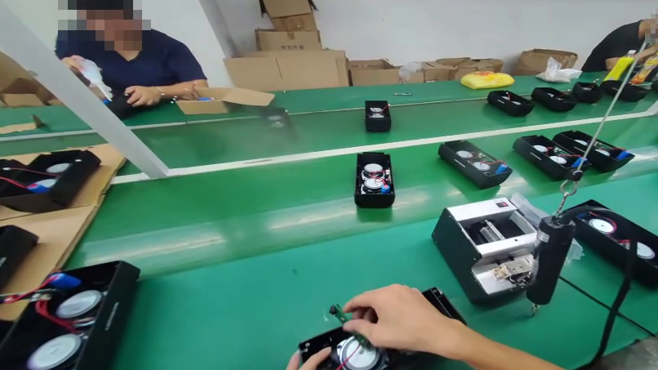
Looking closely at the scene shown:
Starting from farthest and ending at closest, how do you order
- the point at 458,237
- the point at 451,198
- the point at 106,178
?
1. the point at 106,178
2. the point at 451,198
3. the point at 458,237

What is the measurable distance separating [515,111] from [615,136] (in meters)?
0.439

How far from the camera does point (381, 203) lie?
0.597 metres

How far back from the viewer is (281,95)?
132.8 cm

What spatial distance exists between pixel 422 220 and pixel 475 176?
0.242 m

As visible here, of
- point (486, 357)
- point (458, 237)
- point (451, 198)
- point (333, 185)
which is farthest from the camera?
point (333, 185)

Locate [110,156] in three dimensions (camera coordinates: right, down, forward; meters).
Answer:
(-0.641, -0.109, 0.959)

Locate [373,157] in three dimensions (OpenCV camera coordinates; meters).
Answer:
(0.125, -0.102, 0.728)

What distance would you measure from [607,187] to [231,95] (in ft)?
4.863

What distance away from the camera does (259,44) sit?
93.01 inches

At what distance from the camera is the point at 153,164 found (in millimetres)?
836

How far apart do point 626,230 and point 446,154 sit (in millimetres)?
487

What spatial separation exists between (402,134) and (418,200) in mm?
472

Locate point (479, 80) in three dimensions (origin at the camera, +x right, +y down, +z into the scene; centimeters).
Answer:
(79.5, -74.6, 125.7)

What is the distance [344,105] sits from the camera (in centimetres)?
113.6

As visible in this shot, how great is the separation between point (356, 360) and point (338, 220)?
0.355m

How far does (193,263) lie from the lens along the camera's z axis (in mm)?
562

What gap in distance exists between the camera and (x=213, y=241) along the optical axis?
612 millimetres

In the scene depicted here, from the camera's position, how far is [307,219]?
2.104 ft

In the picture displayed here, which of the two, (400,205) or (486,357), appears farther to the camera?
(400,205)

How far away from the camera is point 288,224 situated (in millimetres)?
627

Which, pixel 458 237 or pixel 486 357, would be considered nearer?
pixel 486 357

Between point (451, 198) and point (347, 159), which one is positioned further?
point (347, 159)
